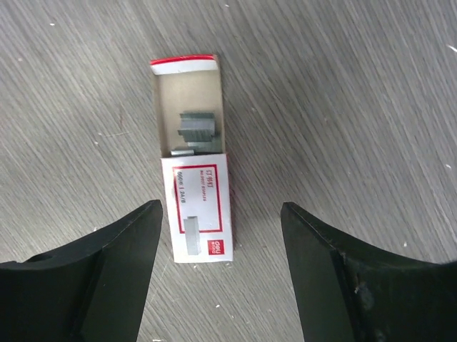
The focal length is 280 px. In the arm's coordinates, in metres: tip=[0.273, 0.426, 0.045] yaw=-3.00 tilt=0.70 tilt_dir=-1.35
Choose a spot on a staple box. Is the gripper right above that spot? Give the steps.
Staple box: pixel (191, 160)
Spot straight below the gripper: (222, 198)
Error right in the picture ≈ -0.018 m
Error up in the picture ≈ 0.023 m
Picture right, in the arm's axes = (cos(yaw), sin(yaw)) = (cos(-3.00), sin(-3.00)) = (-0.990, -0.141)
Picture up, in the arm's axes = (-sin(yaw), cos(yaw)) = (0.141, -0.990)
Move = error right × picture right + error up × picture up = -0.018 × (-0.990, -0.141) + 0.023 × (0.141, -0.990) = (0.021, -0.020) m
Target = tip + move = (0.273, 0.426) + (0.021, -0.020) = (0.294, 0.406) m
Distance to move = √(0.021² + (-0.020)²) = 0.029 m
Lined up (within 0.02 m)? 0.029 ≥ 0.02, so no
